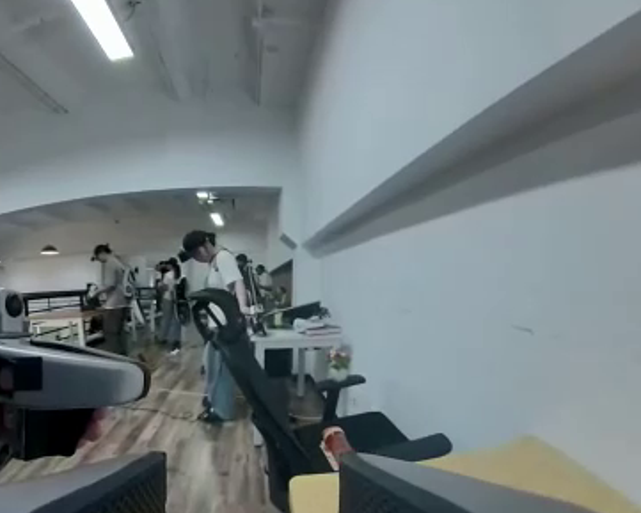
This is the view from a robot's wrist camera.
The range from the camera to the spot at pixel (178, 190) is 256 centimetres.
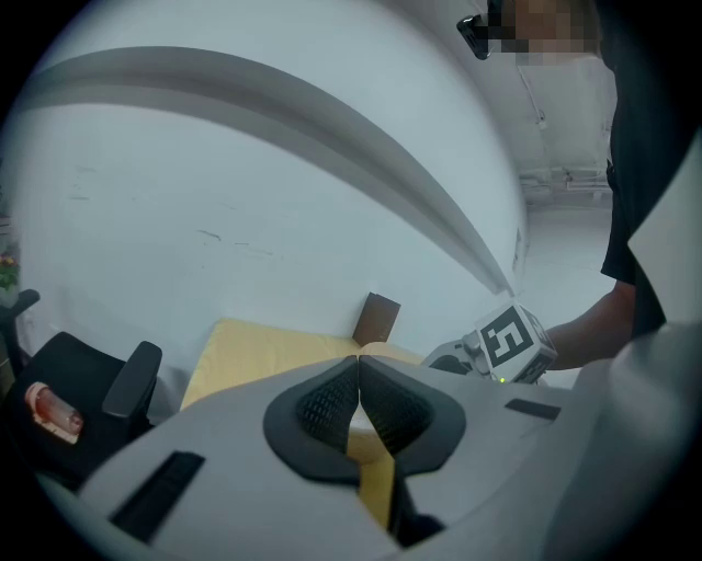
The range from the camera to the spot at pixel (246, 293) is 48 centimetres.
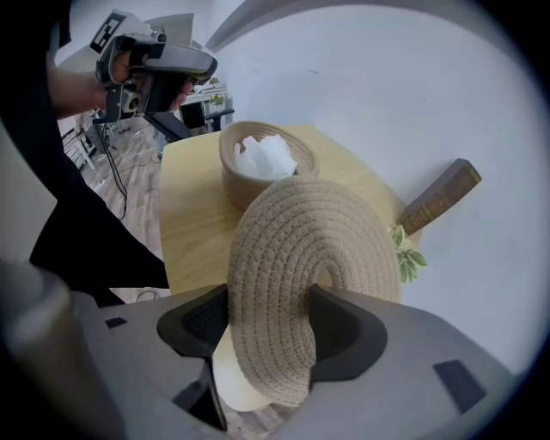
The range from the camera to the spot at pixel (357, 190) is 30 centimetres.
